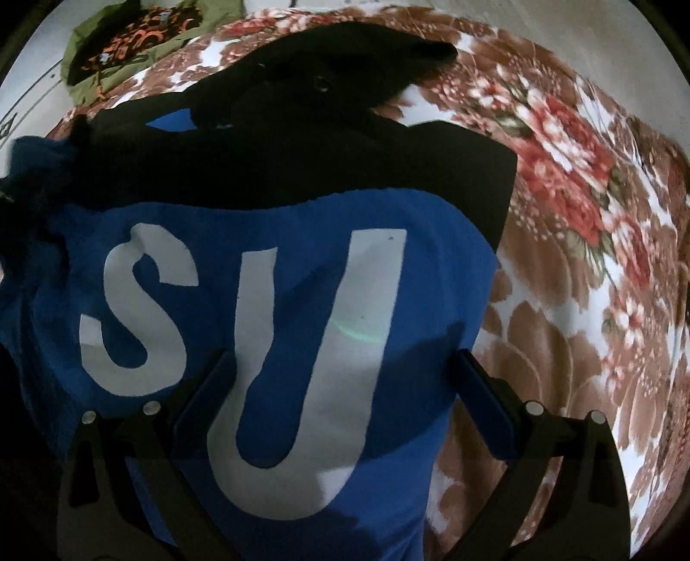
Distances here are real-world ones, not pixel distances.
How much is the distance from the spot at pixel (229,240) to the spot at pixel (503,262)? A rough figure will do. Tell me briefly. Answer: Somewhere around 177 millimetres.
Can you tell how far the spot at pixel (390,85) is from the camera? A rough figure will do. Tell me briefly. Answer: Around 229 millimetres.
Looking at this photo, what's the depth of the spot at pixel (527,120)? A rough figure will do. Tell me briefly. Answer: 247 millimetres, roughly.
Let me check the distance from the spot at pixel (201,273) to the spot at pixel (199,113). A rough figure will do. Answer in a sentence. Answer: It's about 206 millimetres.
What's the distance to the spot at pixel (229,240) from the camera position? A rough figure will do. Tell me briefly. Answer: Estimated at 127 millimetres.
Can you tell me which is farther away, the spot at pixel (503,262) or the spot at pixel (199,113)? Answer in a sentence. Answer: I'd go with the spot at pixel (199,113).
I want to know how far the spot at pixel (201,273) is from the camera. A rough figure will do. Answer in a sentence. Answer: The depth is 122 millimetres.
